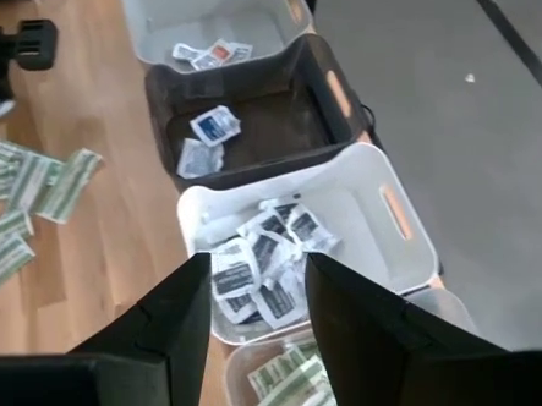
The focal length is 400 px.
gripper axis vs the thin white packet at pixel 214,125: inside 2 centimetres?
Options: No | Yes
No
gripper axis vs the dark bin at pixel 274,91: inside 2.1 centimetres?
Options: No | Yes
No
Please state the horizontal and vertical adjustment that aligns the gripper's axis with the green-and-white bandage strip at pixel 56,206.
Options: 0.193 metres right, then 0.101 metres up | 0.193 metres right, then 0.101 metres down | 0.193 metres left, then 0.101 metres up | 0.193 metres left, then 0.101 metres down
0.193 metres left, then 0.101 metres down
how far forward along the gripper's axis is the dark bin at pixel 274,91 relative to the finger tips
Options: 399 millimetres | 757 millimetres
399 millimetres
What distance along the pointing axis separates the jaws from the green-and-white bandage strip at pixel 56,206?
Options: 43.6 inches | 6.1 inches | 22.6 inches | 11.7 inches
11.7 inches
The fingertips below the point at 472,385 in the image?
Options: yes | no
no
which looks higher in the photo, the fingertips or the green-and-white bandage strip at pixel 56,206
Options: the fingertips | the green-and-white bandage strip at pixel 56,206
the green-and-white bandage strip at pixel 56,206
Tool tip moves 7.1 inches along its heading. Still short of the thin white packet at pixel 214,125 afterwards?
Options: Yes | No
Yes
